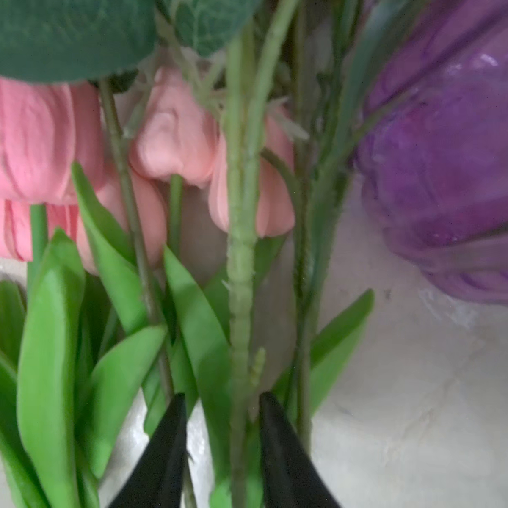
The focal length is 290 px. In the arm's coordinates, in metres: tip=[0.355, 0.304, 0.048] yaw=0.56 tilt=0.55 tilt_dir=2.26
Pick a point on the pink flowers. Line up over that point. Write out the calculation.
Pink flowers: at (20, 140)
Spot straight below the gripper: (226, 414)
Gap right in the picture ≈ -0.053 m
Gap up in the picture ≈ 0.076 m
Picture right, in the arm's axes = (cos(yaw), sin(yaw)) = (cos(0.56), sin(0.56)) = (0.847, 0.531)
Picture up, in the arm's axes = (-sin(yaw), cos(yaw)) = (-0.531, 0.847)
Move = gap right * picture right + gap up * picture up = -0.053 * (0.847, 0.531) + 0.076 * (-0.531, 0.847) = (-0.085, 0.036) m
Target = tip + move = (0.355, 0.304) + (-0.085, 0.036) = (0.270, 0.340) m
Distance to move = sqrt((-0.085)^2 + 0.036^2) = 0.092 m
Lined up already (within 0.02 m)? 0.092 >= 0.02, so no
